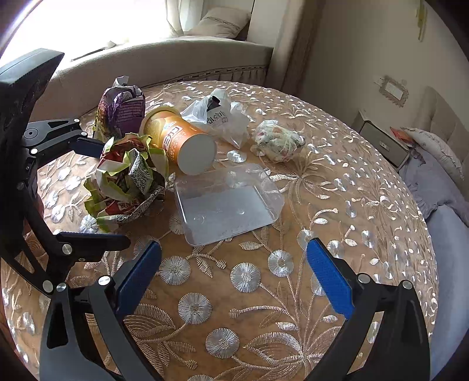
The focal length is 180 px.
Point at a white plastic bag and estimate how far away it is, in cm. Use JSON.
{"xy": [214, 114], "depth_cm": 20.3}
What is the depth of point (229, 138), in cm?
22.0
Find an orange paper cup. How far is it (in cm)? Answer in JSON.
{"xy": [179, 140], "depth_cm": 13.2}
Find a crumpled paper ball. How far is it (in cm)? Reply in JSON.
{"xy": [278, 140], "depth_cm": 20.3}
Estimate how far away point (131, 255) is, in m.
0.123
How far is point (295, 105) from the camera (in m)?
0.388
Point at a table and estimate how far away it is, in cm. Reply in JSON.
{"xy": [264, 308], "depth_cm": 11.3}
